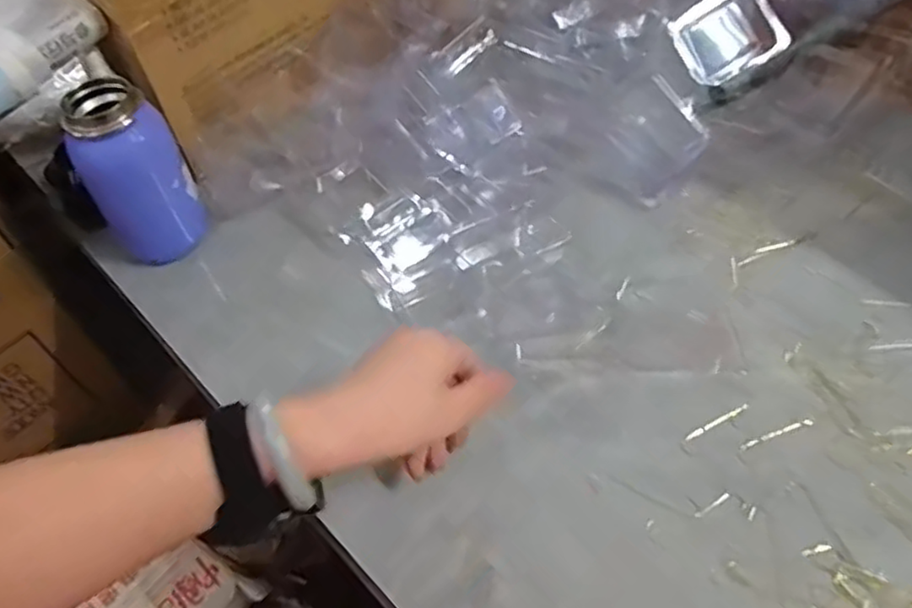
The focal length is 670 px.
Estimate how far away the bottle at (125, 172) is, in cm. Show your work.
Opposite edges: (87, 81), (176, 261)
Real size ~ 15.9 cm
Size in the image = sqrt((176 - 87)**2 + (261 - 81)**2) = 201 px
Distance = focal length * real size / size in the image = 670 * 15.9 / 201 = 53.0 cm
